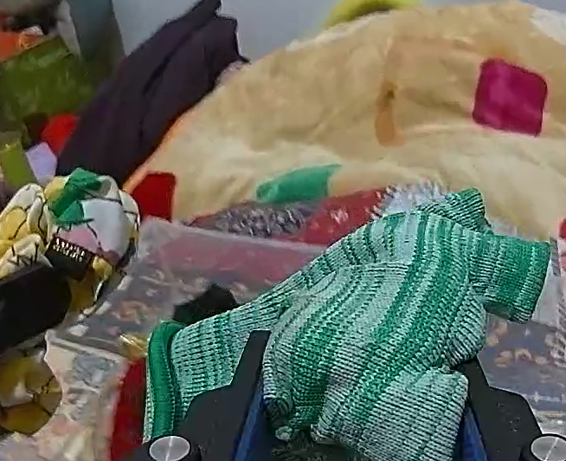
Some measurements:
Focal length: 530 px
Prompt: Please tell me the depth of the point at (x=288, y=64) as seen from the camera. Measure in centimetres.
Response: Roughly 73.5 cm

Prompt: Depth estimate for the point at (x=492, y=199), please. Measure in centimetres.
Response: Roughly 47.3 cm

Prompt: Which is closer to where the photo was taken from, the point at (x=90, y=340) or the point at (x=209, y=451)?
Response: The point at (x=209, y=451)

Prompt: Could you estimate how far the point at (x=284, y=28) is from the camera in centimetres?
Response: Roughly 153.5 cm

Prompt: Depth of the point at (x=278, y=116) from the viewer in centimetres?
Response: Roughly 70.2 cm

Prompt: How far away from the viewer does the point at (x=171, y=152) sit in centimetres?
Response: Roughly 71.7 cm

